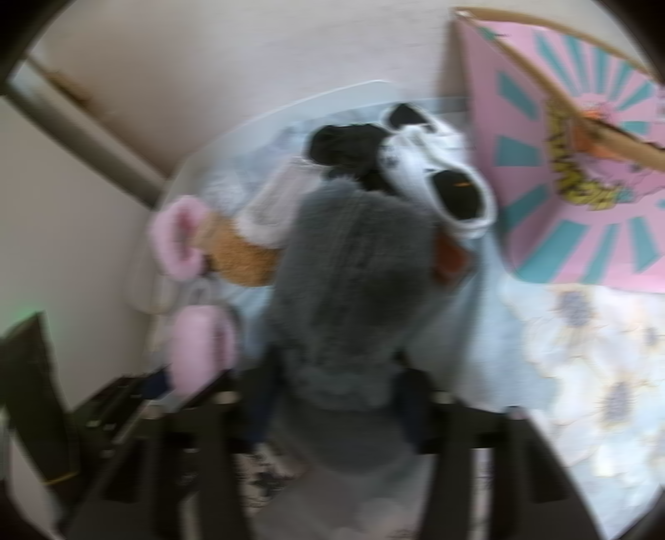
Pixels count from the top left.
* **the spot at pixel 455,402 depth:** 7.0 cm
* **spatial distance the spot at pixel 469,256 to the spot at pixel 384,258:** 6.1 cm
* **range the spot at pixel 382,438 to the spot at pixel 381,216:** 10.0 cm
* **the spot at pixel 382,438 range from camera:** 10.3 cm
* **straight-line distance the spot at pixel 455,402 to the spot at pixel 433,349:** 5.1 cm
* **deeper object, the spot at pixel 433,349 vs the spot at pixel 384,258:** the spot at pixel 433,349
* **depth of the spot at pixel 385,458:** 10.0 cm
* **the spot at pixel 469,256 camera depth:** 11.4 cm
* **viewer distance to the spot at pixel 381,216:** 8.2 cm
